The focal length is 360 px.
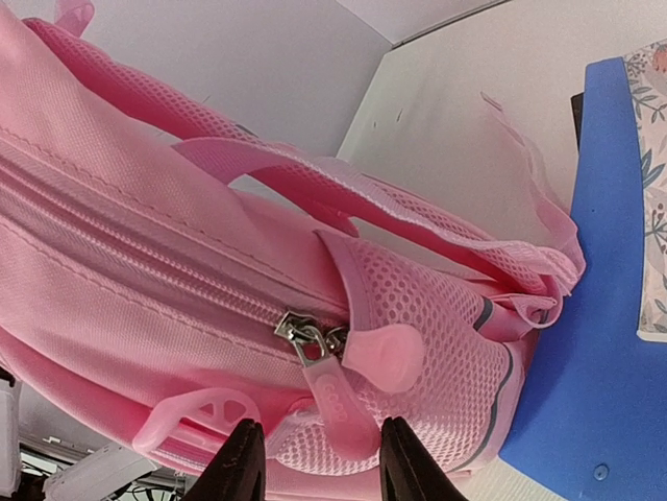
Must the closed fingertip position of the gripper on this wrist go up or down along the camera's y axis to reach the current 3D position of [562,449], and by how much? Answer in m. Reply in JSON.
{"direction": "down", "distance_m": 0.058}

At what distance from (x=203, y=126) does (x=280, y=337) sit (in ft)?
0.28

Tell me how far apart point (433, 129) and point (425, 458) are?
1.388 ft

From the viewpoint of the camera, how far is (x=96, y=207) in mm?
83

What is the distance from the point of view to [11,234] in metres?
0.08

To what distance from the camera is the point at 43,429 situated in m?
0.50

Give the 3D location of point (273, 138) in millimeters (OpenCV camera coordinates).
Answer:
(-94, -203, 620)

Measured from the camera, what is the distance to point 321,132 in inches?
25.83

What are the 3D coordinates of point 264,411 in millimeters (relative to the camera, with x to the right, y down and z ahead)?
(-19, 50, 104)

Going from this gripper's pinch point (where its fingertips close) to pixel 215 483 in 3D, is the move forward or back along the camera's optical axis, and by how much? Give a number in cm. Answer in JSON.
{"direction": "back", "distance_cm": 3.2}

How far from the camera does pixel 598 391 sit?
0.14 meters

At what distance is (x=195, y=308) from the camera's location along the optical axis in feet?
0.31

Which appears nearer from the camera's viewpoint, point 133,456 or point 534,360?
point 534,360

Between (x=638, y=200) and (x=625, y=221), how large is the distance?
0.051 ft

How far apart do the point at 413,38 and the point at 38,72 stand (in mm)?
701

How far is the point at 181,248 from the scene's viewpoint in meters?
0.09

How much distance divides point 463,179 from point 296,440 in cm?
31.8

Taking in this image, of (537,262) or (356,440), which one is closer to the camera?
(356,440)

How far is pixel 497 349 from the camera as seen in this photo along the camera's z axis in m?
0.15

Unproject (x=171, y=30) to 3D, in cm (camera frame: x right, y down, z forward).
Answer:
(-27.0, -38.4, 50.7)

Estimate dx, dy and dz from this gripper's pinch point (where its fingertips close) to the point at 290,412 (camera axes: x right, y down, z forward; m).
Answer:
(-0.014, 0.000, 0.011)

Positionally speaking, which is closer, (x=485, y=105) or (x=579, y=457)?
(x=579, y=457)

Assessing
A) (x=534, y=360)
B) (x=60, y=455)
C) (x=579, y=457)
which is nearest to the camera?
(x=579, y=457)

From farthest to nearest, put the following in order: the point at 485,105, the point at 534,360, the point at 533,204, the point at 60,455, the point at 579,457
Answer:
the point at 60,455 > the point at 485,105 > the point at 533,204 > the point at 534,360 > the point at 579,457

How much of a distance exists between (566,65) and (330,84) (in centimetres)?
46.2

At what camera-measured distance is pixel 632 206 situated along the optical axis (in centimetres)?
15.9

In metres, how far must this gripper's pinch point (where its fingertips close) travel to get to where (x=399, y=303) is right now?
0.05
